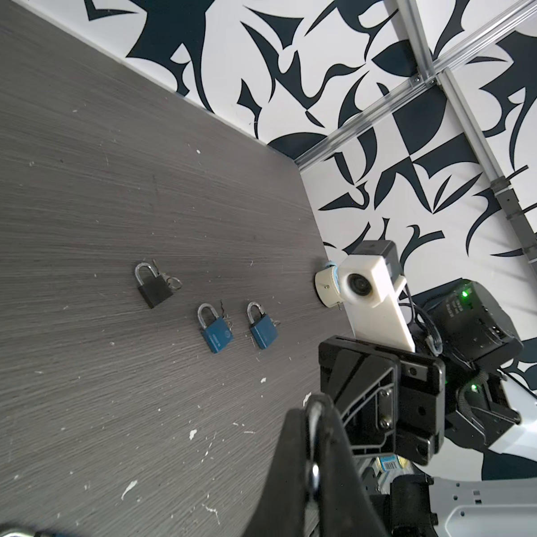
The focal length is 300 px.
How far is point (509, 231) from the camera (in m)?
0.688
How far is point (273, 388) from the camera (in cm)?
47.8
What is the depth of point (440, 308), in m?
0.294
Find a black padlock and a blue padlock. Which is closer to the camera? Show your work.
Black padlock: at (156, 289), depth ≈ 36.6 cm
Blue padlock: at (216, 332), depth ≈ 41.1 cm
Comparison: 36.6 < 41.1
Answer: black padlock
